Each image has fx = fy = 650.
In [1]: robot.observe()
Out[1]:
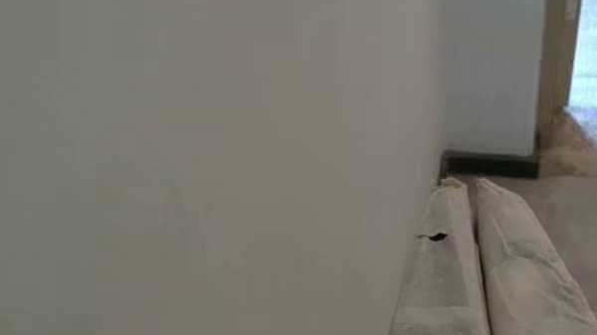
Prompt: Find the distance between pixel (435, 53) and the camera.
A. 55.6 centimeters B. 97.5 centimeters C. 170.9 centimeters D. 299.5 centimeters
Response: B

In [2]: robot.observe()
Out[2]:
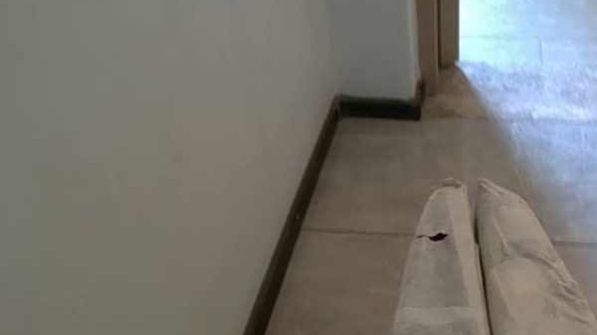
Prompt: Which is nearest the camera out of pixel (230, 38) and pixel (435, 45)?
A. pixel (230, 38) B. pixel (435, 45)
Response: A

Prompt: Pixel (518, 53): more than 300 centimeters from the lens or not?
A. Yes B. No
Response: B

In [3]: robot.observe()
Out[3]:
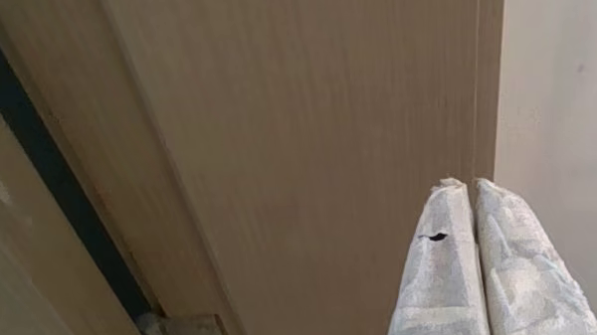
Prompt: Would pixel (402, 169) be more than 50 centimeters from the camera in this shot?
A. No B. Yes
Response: A

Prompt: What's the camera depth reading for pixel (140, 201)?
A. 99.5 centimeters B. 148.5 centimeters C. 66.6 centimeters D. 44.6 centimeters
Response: D

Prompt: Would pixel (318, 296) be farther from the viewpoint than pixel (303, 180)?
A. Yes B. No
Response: A

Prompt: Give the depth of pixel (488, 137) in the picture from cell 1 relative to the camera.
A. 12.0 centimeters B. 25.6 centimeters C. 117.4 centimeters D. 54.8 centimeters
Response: C

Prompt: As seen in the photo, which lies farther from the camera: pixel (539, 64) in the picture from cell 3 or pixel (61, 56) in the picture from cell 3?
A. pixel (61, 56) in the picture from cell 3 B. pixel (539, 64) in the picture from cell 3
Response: B

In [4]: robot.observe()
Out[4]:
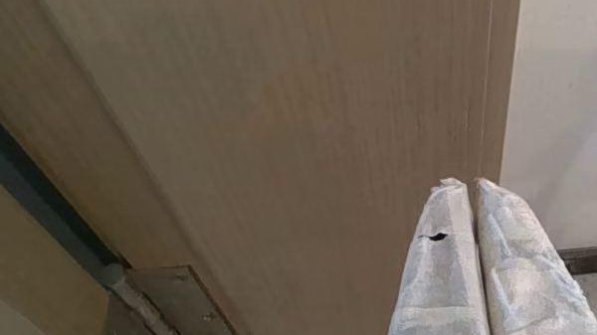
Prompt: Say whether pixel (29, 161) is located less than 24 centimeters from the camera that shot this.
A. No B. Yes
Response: A

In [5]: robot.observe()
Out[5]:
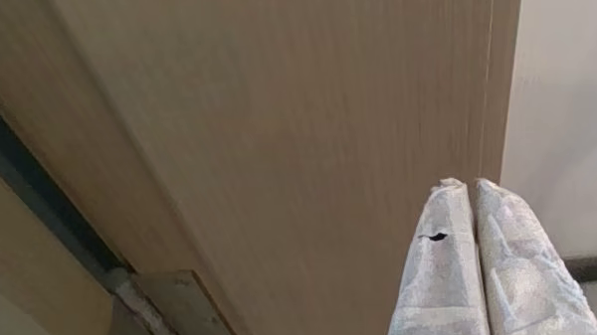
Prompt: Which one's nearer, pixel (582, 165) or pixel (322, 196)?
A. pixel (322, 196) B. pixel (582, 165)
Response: A

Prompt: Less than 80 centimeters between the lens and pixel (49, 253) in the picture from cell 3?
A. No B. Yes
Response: B

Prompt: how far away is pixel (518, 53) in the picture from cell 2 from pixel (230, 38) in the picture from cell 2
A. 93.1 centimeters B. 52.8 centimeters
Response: A

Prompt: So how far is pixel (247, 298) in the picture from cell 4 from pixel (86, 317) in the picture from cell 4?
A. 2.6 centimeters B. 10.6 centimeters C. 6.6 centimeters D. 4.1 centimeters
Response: B

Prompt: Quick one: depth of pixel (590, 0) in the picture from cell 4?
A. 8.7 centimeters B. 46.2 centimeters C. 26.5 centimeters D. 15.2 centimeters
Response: B

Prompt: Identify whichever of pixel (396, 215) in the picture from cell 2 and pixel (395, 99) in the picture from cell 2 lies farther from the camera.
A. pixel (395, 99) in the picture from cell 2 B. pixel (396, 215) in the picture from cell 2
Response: A

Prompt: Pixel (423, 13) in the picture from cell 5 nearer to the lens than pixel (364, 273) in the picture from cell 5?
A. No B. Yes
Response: B

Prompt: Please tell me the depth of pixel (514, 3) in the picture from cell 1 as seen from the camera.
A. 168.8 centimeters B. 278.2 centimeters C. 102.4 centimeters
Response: C

